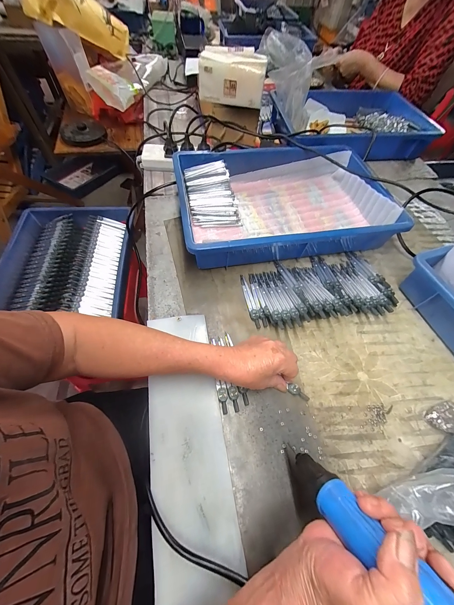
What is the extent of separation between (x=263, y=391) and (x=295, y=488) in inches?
4.61

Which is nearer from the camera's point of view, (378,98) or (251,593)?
(251,593)

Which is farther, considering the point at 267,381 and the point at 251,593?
the point at 267,381

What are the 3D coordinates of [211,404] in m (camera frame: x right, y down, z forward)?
(-0.021, 0.139, 0.316)

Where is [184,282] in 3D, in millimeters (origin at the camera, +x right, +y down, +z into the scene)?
(-79, -36, 428)

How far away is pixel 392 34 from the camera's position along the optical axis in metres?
0.78

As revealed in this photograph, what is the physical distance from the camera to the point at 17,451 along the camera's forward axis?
0.592 feet

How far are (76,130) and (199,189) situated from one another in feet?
1.97

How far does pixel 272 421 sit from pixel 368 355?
7.72 inches

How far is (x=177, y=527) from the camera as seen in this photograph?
252mm

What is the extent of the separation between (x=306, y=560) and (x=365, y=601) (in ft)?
0.15

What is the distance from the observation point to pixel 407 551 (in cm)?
14.7

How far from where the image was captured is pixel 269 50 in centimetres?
81.4

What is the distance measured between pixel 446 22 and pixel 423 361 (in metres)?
0.97

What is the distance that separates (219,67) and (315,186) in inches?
13.26

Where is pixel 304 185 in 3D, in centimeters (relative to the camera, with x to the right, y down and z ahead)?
(19.6, -29.6, 58.6)

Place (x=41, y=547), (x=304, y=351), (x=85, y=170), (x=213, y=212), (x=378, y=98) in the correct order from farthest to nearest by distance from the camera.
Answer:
1. (x=85, y=170)
2. (x=378, y=98)
3. (x=213, y=212)
4. (x=304, y=351)
5. (x=41, y=547)

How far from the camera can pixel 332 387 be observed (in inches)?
13.87

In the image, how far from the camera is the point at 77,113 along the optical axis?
33.34 inches

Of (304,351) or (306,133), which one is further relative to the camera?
(306,133)

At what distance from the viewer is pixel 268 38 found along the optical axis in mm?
819

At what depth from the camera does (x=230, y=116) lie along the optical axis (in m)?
0.58

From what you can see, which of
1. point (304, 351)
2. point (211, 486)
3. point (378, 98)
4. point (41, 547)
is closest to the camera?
point (41, 547)
